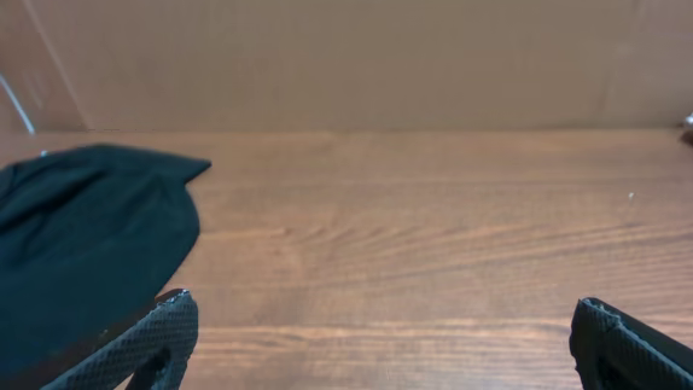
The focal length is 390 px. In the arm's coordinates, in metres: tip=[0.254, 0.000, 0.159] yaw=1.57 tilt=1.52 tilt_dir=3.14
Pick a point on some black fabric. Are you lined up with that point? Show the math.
Black fabric: pixel (100, 219)
Going straight down, the gripper lands: below the image
Offset right in the image ~ -0.278 m
Offset up in the image ~ 0.243 m
Image right, in the arm's axes = (cos(yaw), sin(yaw)) = (cos(1.57), sin(1.57)) = (0.001, 1.000)
Image up, in the arm's axes = (-sin(yaw), cos(yaw)) = (-1.000, 0.001)
Move = offset right * image right + offset up * image up = -0.278 * (0.001, 1.000) + 0.243 * (-1.000, 0.001) = (-0.243, -0.278) m
Target = tip + move = (0.254, 0.000) + (-0.243, -0.278) = (0.011, -0.278) m
Distance to move = sqrt((-0.243)**2 + (-0.278)**2) = 0.369 m
Lined up (within 0.02 m)? 0.369 >= 0.02, so no
